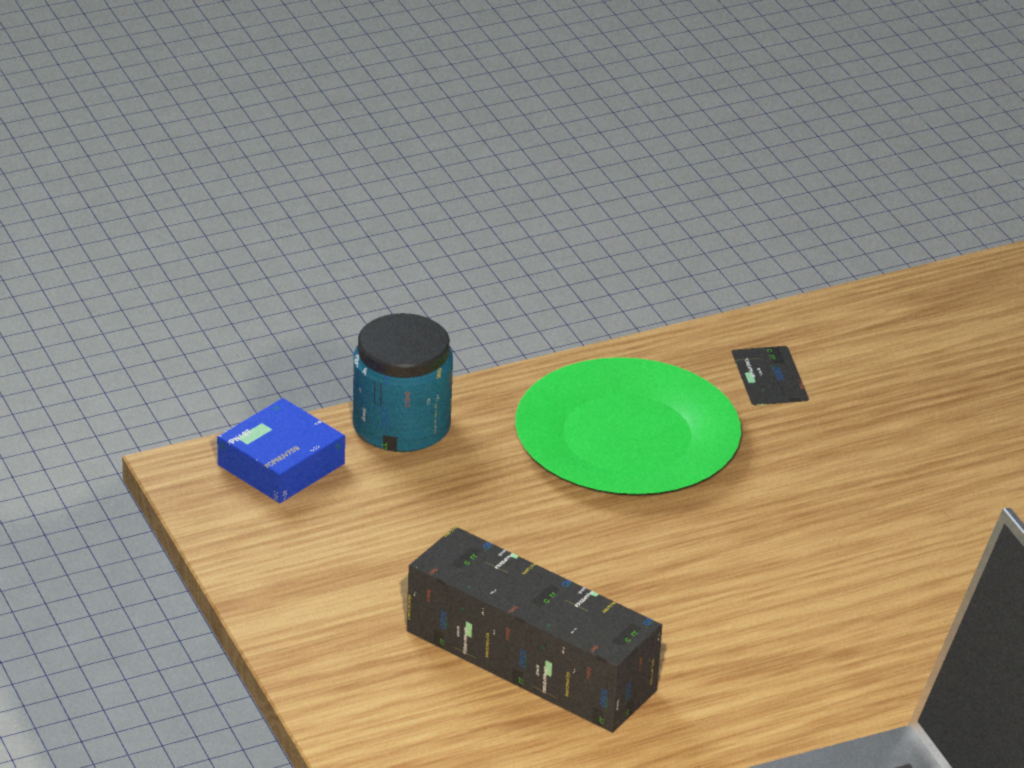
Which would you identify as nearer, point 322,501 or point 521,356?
point 322,501

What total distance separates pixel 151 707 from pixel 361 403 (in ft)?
3.841

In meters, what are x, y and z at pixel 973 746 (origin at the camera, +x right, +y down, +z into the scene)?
(0.364, 0.286, 2.891)

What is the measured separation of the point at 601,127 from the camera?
5371 mm

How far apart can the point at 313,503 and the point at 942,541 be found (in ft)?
1.794

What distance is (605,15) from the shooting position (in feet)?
18.471

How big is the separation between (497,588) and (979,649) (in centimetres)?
39.6

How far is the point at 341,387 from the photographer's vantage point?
4.833m

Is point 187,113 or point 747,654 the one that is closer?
point 747,654

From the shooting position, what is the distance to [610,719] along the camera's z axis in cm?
295.6

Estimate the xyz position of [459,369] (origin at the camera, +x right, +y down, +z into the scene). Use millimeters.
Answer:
(-70, -19, 4875)

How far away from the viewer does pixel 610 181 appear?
5.256 m

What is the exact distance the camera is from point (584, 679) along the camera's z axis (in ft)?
9.684

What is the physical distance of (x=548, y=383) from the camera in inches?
130.75

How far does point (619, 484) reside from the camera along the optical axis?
3.207m

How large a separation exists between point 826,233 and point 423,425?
2020 mm

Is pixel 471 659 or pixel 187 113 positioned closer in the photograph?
pixel 471 659
